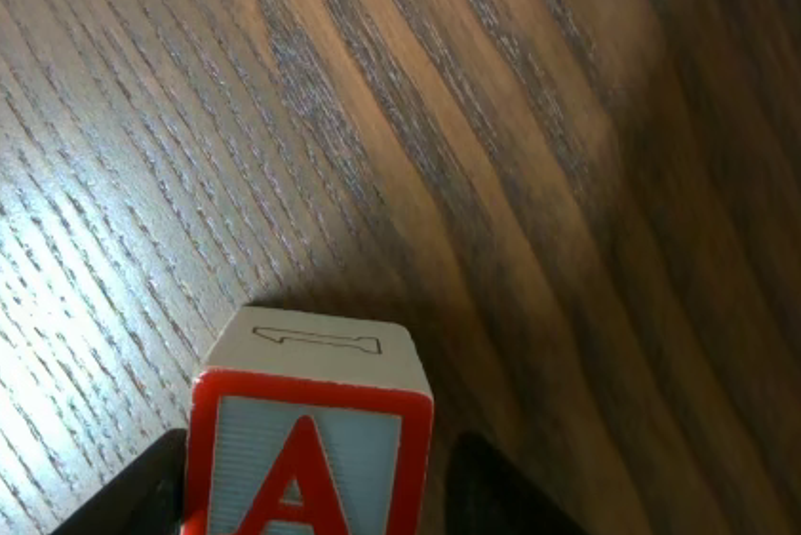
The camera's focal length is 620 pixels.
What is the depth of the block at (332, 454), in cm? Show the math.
Actual size ≈ 3.0 cm
Endpoints: (188, 442), (425, 463)
Size in pixels = √((425 - 188)² + (463 - 442)²) = 238 px
Distance = focal length × actual size / size in pixels = 620 × 3.0 / 238 = 7.8 cm
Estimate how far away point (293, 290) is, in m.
0.106
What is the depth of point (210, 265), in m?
0.106
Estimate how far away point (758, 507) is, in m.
0.110
